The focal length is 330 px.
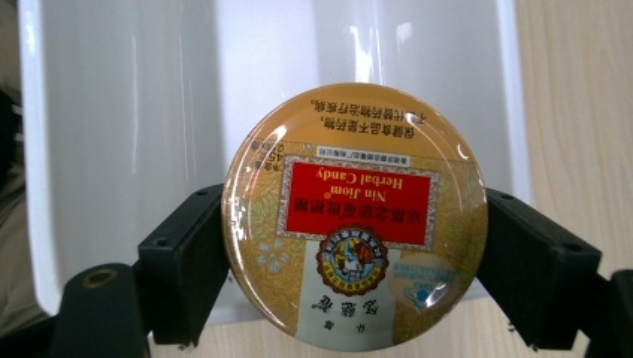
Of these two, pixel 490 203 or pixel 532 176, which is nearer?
pixel 490 203

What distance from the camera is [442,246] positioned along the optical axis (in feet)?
0.265

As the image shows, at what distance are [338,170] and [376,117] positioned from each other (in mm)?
17

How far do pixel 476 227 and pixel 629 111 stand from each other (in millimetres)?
310

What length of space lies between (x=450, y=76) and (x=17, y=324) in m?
0.428

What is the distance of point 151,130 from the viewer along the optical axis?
239mm

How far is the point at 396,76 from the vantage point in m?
0.258

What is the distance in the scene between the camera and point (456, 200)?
0.081 m

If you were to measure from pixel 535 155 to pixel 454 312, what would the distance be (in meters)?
0.145

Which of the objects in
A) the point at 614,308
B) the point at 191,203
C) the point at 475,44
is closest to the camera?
the point at 614,308

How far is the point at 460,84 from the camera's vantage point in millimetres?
263

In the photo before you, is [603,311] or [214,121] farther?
[214,121]

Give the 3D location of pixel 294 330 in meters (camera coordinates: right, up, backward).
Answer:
(-0.005, -0.037, -0.079)

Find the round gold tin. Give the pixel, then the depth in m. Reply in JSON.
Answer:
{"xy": [356, 217], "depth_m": 0.080}

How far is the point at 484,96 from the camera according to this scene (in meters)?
0.265

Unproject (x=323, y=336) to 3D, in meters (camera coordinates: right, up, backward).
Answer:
(0.002, -0.039, -0.079)

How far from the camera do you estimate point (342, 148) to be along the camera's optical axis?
80 millimetres

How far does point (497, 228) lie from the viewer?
3.29 inches
